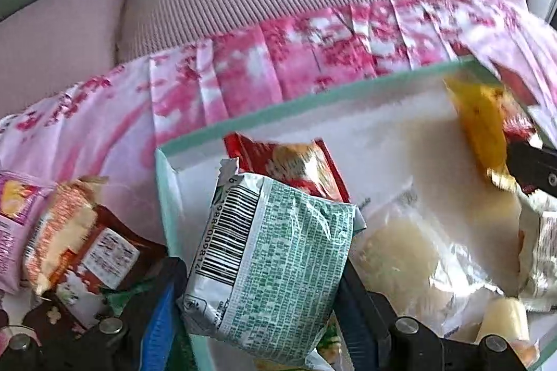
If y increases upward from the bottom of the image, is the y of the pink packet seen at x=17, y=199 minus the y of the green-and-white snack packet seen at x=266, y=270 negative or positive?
Positive.
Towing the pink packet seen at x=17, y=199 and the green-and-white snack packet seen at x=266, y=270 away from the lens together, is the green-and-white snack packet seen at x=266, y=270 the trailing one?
Yes.
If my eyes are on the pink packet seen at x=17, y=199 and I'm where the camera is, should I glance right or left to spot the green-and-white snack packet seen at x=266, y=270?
Right.
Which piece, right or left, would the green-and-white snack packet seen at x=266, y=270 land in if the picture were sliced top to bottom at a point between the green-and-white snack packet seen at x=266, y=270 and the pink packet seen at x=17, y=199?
Right.
